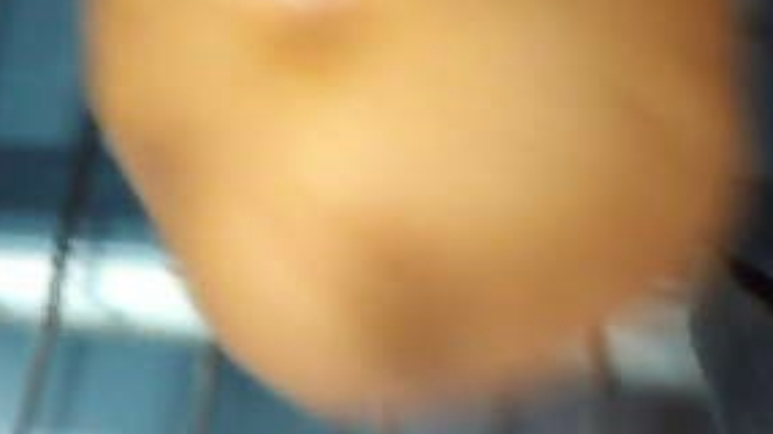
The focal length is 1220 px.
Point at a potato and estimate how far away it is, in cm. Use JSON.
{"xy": [416, 17], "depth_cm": 9.4}
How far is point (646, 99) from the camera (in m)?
0.092
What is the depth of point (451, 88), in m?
0.093
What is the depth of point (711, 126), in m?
0.093
